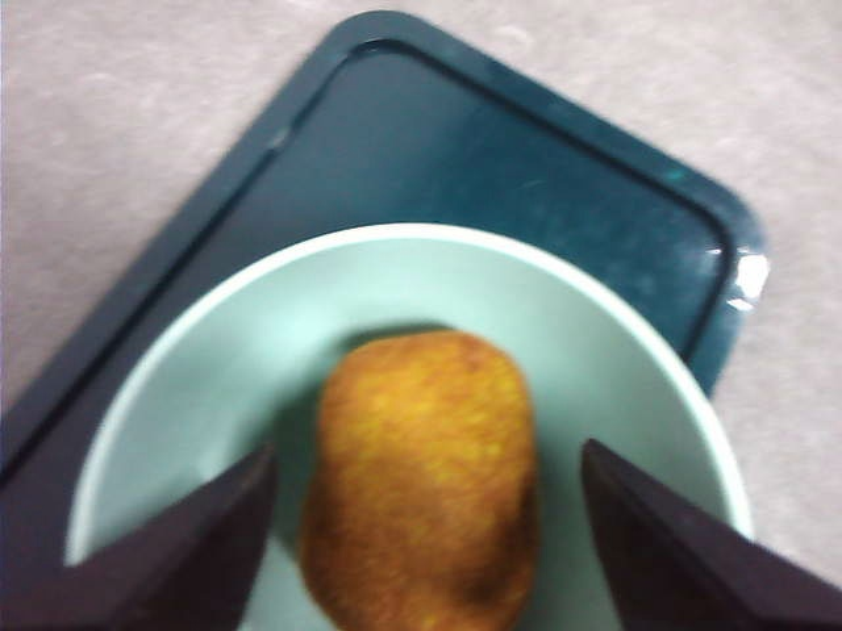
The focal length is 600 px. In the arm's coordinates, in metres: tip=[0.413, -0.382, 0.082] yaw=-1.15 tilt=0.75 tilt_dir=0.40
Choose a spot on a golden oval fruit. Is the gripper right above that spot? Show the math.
Golden oval fruit: pixel (424, 500)
Spot straight below the gripper: (435, 459)
Error right in the image ≈ -0.002 m
Error up in the image ≈ -0.008 m
Image right, in the arm's axes = (cos(yaw), sin(yaw)) = (cos(-1.15), sin(-1.15)) = (0.408, -0.913)
Image up, in the arm's axes = (-sin(yaw), cos(yaw)) = (0.913, 0.408)
Move = error right × image right + error up × image up = -0.002 × (0.408, -0.913) + (-0.008) × (0.913, 0.408) = (-0.008, -0.001) m
New position = tip + move = (0.413, -0.382) + (-0.008, -0.001) = (0.405, -0.383) m
Distance to move = √((-0.008)² + (-0.001)²) = 0.008 m
Lined up (within 0.02 m)? 0.008 < 0.02, so yes
